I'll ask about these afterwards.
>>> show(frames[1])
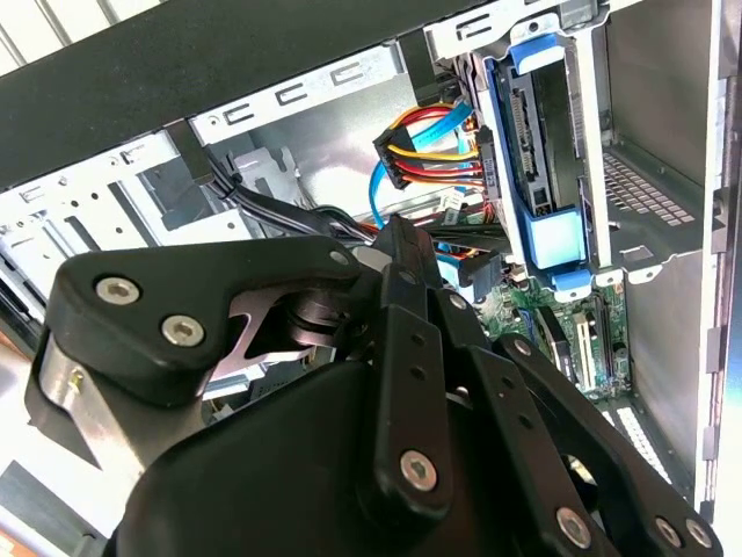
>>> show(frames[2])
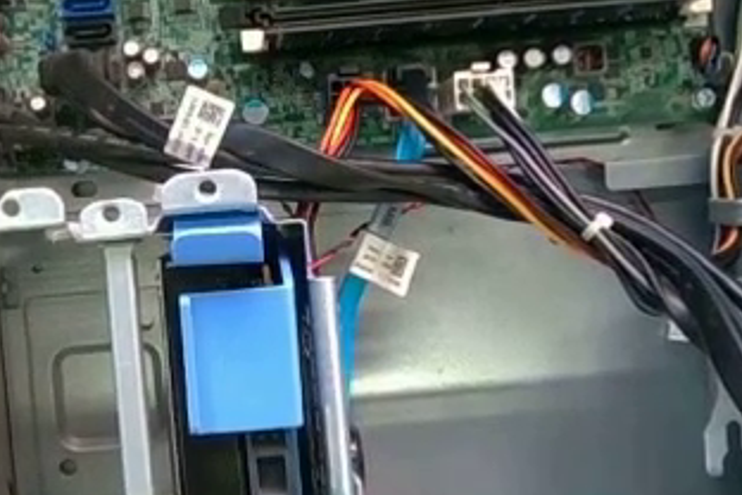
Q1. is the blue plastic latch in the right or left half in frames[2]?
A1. left

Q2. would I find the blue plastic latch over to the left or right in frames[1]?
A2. right

